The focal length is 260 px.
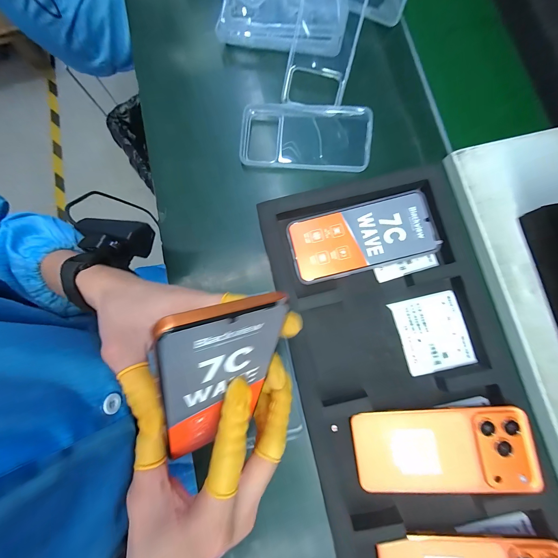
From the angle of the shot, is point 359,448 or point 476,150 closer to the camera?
point 359,448

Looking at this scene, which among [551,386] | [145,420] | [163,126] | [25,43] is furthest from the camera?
[25,43]

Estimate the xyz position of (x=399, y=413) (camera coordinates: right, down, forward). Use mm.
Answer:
(125, 140, 267)

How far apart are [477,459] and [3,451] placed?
39.8 centimetres

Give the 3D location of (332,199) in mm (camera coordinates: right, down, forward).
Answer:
(63, -94, 302)

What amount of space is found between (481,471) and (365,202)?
0.969 ft

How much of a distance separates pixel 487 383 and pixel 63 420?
40.4 cm

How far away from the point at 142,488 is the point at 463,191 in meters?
0.42

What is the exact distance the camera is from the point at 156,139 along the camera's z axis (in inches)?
13.70

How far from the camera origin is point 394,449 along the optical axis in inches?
10.44

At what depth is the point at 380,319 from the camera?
29.9 centimetres

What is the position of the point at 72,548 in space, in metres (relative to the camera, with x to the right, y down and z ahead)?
(-0.166, 0.217, 0.206)

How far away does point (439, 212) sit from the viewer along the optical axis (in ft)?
0.99

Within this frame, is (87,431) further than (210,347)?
Yes

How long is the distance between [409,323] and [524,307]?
122 millimetres

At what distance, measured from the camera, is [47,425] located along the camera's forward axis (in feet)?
0.70

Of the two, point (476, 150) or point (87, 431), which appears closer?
point (87, 431)

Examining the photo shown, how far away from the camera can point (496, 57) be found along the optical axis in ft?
1.28

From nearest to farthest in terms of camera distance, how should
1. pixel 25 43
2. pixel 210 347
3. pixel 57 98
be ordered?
1. pixel 210 347
2. pixel 25 43
3. pixel 57 98

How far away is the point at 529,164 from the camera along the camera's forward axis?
31.8 cm

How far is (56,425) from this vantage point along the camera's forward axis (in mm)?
219

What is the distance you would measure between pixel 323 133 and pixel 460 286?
0.27m

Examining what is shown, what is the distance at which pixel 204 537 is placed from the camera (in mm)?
152
